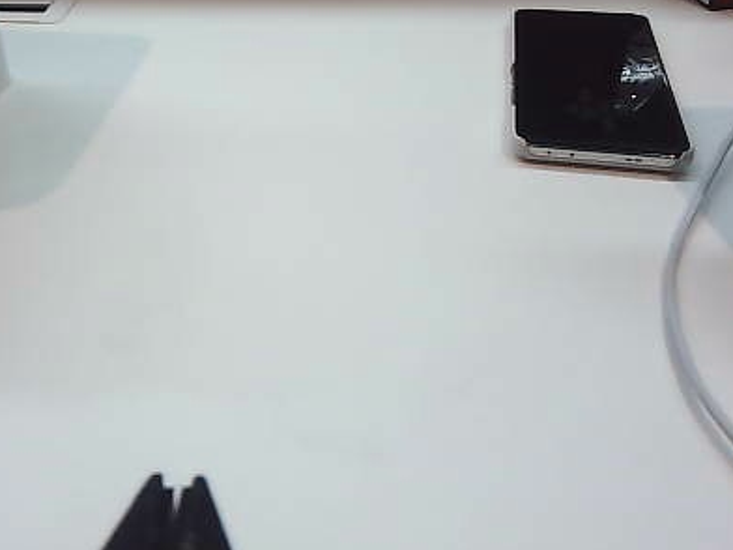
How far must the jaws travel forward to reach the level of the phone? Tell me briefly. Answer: Something like 328 mm.
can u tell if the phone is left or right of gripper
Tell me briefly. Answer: Right.
